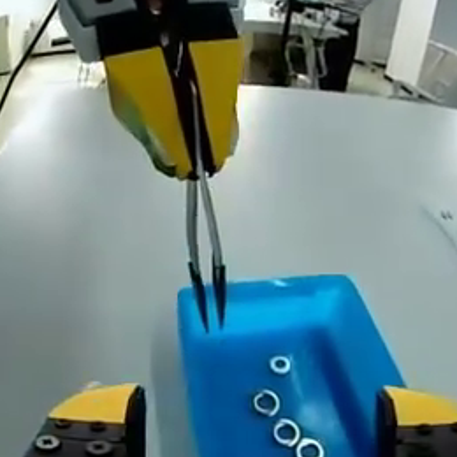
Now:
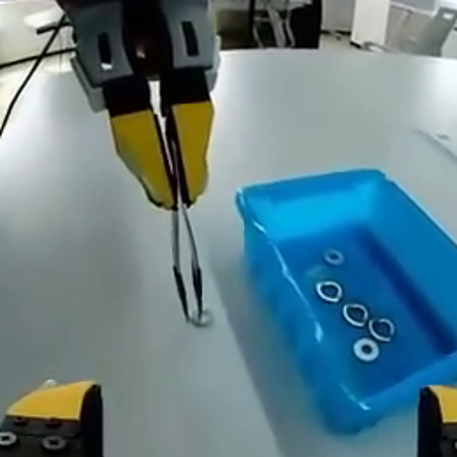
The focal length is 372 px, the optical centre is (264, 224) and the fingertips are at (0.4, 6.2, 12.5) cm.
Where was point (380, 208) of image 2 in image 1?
[341, 315]
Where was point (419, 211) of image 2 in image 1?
[373, 329]
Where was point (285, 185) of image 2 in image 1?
[244, 287]
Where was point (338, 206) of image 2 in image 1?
[298, 309]
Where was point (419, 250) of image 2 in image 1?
[369, 375]
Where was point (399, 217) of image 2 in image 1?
[356, 330]
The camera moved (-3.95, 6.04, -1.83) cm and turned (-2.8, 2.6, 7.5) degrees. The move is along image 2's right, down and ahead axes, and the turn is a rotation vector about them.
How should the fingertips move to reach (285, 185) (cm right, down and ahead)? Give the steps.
Same point in image 1: (244, 287)
Lens distortion: small
Corrected for the turn = (244, 287) rotated by (2.8, -2.6, -7.5) degrees = (234, 272)
Disparity in y = 272 - 185 = 87 px
Pixels from centre = 272 - 224 = 48 px
Depth = (focal length * move down - pixels from centre * move ahead) / disparity = (372 * 6.04 - 48 * (-1.83)) / 87 = (2246.88 - (-87.84)) / 87 = 2334.72 / 87 = 26.8 cm
Right of the camera = (x - centre x) * depth / focal length = (285 - 264) * 26.8 / 372 = 1.5 cm
Down from the camera = (y - centre y) * depth / focal length = (185 - 224) * 26.8 / 372 = -2.8 cm
Offset = (right, down, depth) - fingertips = (1.5, -2.8, 26.8) - (0.4, 6.2, 12.5) = (1.1, -9.0, 14.3) cm
Between the fingers? no
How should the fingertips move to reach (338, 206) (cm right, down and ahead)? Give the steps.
Same point in image 1: (298, 309)
Lens distortion: small
Corrected for the turn = (298, 309) rotated by (2.8, -2.6, -7.5) degrees = (290, 286)
Disparity in y = 286 - 206 = 80 px
Pixels from centre = 286 - 224 = 62 px
Depth = (focal length * move down - pixels from centre * move ahead) / disparity = (372 * 6.04 - 62 * (-1.83)) / 80 = (2246.88 - (-113.46)) / 80 = 2360.34 / 80 = 29.5 cm
Right of the camera = (x - centre x) * depth / focal length = (338 - 264) * 29.5 / 372 = 5.9 cm
Down from the camera = (y - centre y) * depth / focal length = (206 - 224) * 29.5 / 372 = -1.4 cm
Offset = (right, down, depth) - fingertips = (5.9, -1.4, 29.5) - (0.4, 6.2, 12.5) = (5.5, -7.6, 17.0) cm
Between the fingers? no
